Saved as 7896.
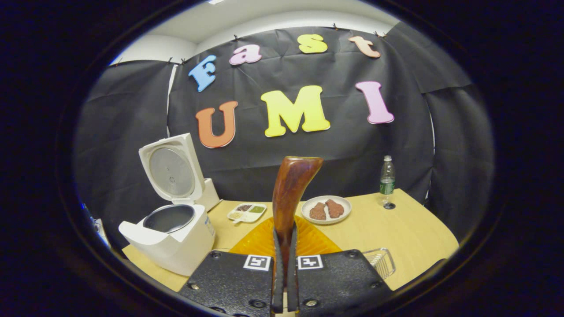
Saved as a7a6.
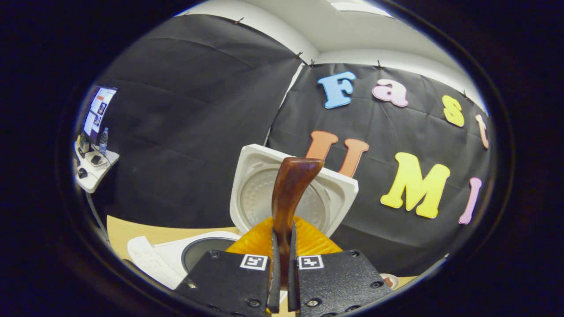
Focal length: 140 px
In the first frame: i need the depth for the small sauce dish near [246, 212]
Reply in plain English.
The depth of the small sauce dish near [246, 212] is 23.2 inches.
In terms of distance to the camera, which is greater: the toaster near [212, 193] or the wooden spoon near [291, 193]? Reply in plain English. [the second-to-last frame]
Comparing the wooden spoon near [291, 193] and the toaster near [212, 193], the more distant object is the toaster.
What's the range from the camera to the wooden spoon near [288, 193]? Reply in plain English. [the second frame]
The estimated depth of the wooden spoon near [288, 193] from the camera is 3.8 inches.
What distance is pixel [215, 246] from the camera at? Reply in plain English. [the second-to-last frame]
Measured from the camera, pixel [215, 246] is 13.6 inches away.
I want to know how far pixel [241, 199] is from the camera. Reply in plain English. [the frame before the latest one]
Seen from the camera, pixel [241, 199] lies at a depth of 31.9 inches.
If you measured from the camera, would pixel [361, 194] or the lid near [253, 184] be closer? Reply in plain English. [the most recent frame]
Weighing pixel [361, 194] against the lid near [253, 184] for camera distance, the nearer is the lid near [253, 184].
